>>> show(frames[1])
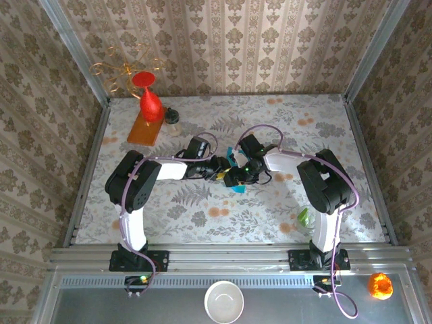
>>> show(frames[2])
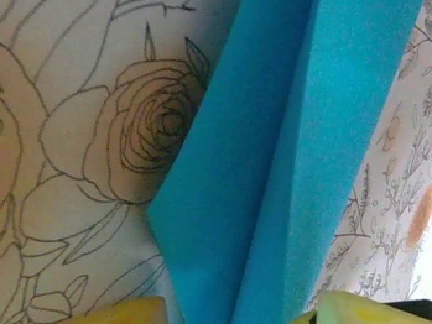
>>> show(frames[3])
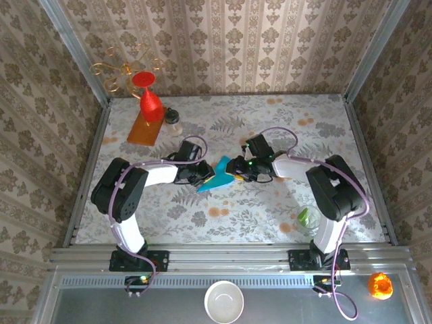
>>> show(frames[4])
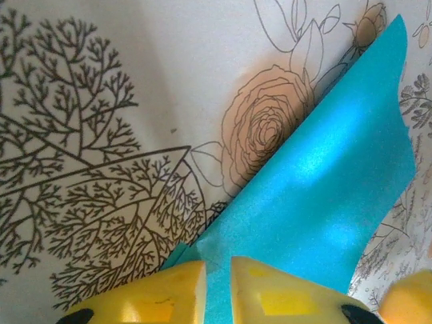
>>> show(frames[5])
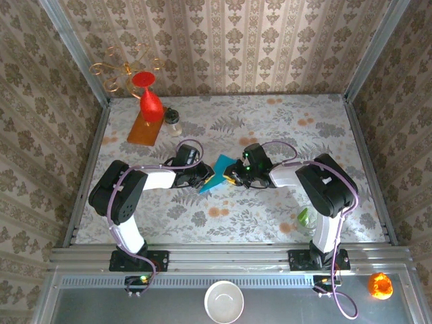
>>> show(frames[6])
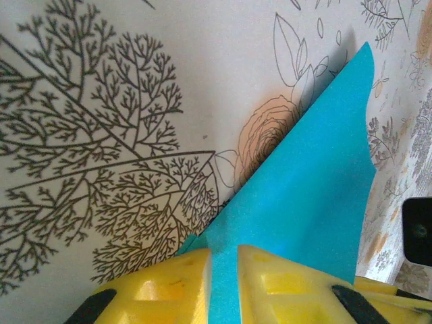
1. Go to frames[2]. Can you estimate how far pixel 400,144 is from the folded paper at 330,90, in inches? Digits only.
4.2
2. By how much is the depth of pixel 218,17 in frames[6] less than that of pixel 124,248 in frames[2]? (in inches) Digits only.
0.8
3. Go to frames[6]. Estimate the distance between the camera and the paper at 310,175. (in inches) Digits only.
4.6
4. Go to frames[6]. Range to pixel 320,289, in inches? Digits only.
2.4
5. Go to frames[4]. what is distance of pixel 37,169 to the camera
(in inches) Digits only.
2.3
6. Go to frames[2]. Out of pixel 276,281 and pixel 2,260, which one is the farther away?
pixel 276,281
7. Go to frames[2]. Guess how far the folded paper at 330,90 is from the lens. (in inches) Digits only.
3.8
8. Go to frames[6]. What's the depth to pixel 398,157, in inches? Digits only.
9.3
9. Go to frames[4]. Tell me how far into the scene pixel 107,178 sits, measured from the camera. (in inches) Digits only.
2.6
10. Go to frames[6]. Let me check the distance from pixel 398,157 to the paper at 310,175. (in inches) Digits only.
6.7
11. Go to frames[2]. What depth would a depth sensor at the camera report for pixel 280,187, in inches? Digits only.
3.6
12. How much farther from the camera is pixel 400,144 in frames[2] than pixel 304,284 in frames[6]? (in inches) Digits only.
4.8
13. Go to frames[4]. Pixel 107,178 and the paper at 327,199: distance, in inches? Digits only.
3.5
